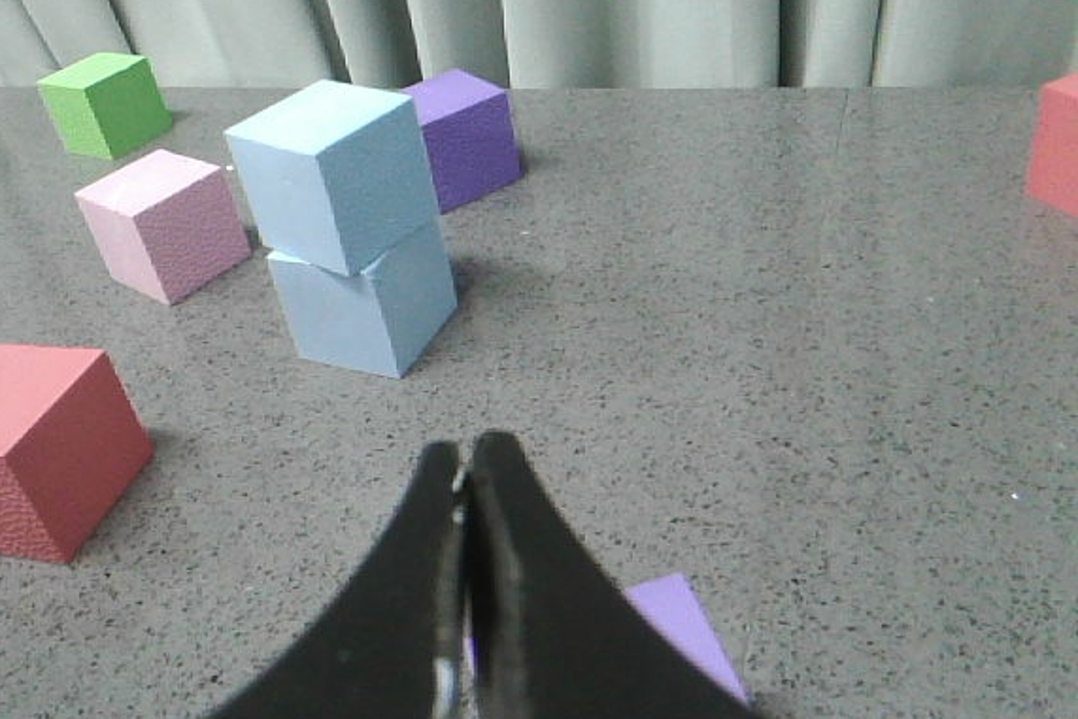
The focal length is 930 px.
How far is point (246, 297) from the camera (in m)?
0.516
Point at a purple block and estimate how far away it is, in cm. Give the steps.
Pixel: (688, 627)
Endpoints: (650, 580), (748, 693)
Apparent size = √((748 − 650)² + (693 − 580)²) = 150 px
Real size ≈ 3.6 cm
Depth = focal length × real size ÷ apparent size = 930 × 3.6 ÷ 150 = 22.3 cm
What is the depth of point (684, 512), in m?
0.341
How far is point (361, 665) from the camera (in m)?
0.069
